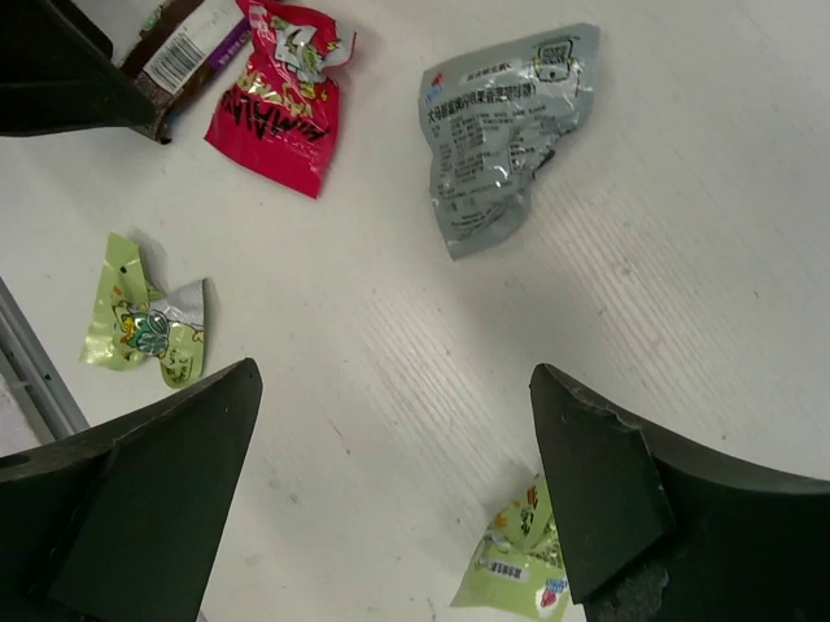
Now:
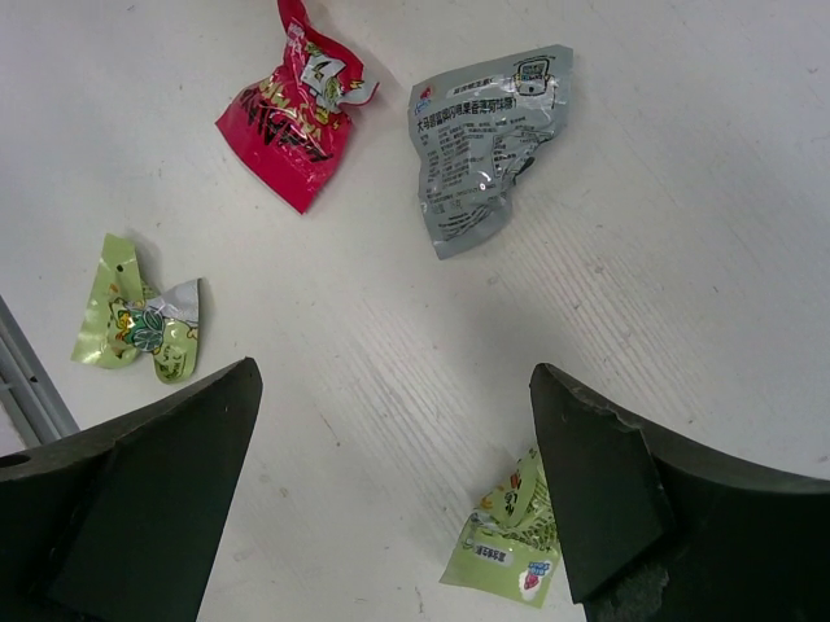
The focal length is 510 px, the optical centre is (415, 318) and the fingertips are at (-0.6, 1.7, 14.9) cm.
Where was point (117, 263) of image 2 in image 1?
[120, 264]
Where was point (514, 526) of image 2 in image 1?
[531, 548]
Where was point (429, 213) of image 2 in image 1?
[441, 210]
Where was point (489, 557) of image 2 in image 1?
[504, 574]
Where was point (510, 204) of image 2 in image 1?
[528, 199]
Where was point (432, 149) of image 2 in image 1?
[444, 142]
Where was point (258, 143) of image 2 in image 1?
[251, 139]
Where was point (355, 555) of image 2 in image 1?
[367, 564]
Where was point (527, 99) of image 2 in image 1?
[547, 85]
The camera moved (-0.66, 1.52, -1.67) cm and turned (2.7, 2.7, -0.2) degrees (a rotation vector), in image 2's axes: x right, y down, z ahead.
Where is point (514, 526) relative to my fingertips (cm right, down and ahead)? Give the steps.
Same point in image 1: (531, 548)
Lens distortion: small
With the camera's turn undone = (531, 548) rotated by (-2.7, -2.7, 0.2) degrees = (507, 576)
Disparity in y = 576 - 526 = 50 px
Pixels from centre = 576 - 318 = 258 px
Depth = (focal length · move down - pixels from centre · move ahead) / disparity = (510 · 1.52 - 258 · (-1.67)) / 50 = (775.2 - (-430.86)) / 50 = 1206.06 / 50 = 24.1 cm
Right of the camera = (x - centre x) · depth / focal length = (514 - 415) · 24.1 / 510 = 4.7 cm
Down from the camera = (y - centre y) · depth / focal length = (526 - 318) · 24.1 / 510 = 9.8 cm
Offset = (right, down, depth) - fingertips = (4.7, 9.8, 24.1) - (-0.6, 1.7, 14.9) = (5.3, 8.1, 9.2) cm
Between the fingers? no
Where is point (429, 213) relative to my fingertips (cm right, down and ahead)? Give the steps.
Same point in image 1: (441, 210)
Lens distortion: small
With the camera's turn undone = (441, 210) rotated by (-2.7, -2.7, 0.2) degrees = (417, 235)
Disparity in y = 235 - 213 = 22 px
Pixels from centre = 235 - 318 = -83 px
Depth = (focal length · move down - pixels from centre · move ahead) / disparity = (510 · 1.52 - (-83) · (-1.67)) / 22 = (775.2 - 138.61) / 22 = 636.59 / 22 = 28.9 cm
Right of the camera = (x - centre x) · depth / focal length = (429 - 415) · 28.9 / 510 = 0.8 cm
Down from the camera = (y - centre y) · depth / focal length = (213 - 318) · 28.9 / 510 = -6.0 cm
Offset = (right, down, depth) - fingertips = (0.8, -6.0, 28.9) - (-0.6, 1.7, 14.9) = (1.4, -7.7, 14.0) cm
Between the fingers? no
